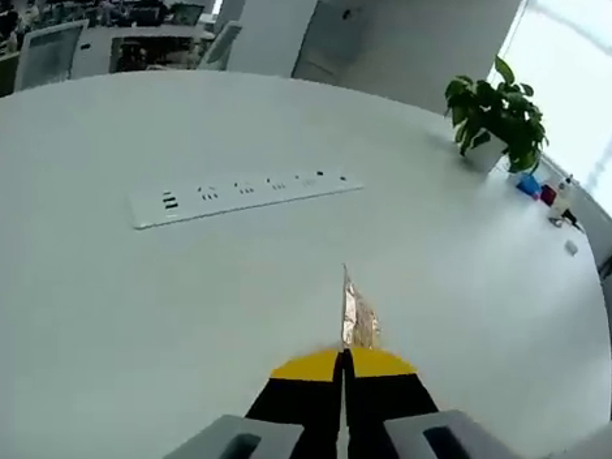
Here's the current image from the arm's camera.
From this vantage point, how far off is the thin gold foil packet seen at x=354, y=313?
It's 14.2 cm away.
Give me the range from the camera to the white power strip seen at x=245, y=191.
Depth: 29.7 cm.
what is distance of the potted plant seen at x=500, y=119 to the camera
57.2 cm or so.
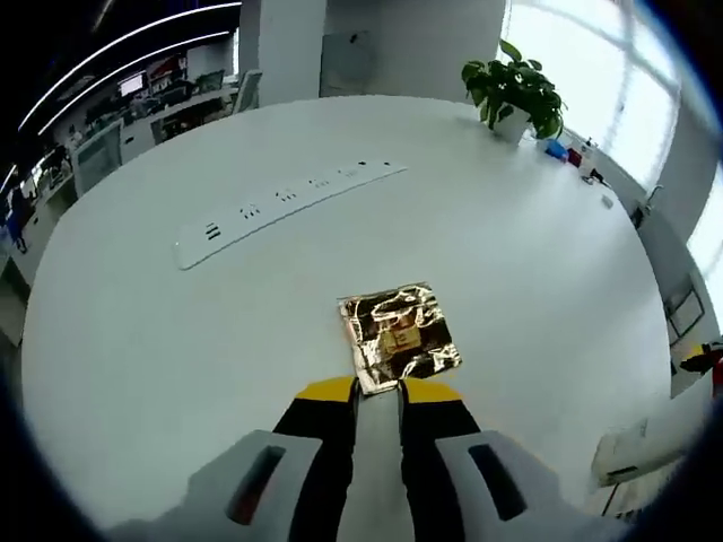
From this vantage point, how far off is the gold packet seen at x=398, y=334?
It's 14.4 cm away.
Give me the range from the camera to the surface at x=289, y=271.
Depth: 17.1 cm.
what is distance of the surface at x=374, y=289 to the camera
16.7 cm or so.
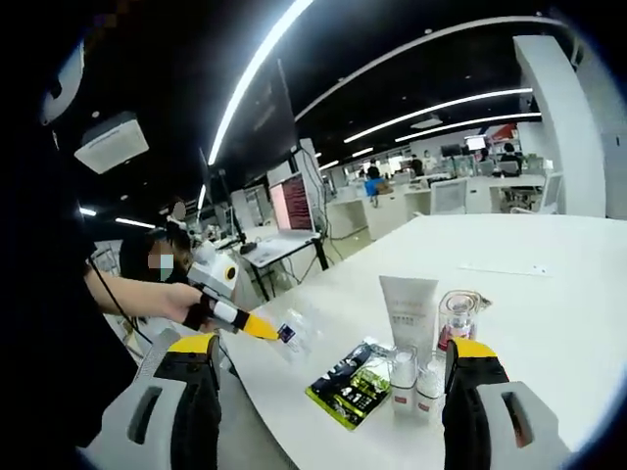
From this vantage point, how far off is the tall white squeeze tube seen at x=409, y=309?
It's 18.5 cm away.
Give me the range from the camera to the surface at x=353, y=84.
Depth: 273.9 cm.
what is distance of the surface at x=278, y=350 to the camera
25.8 cm or so.
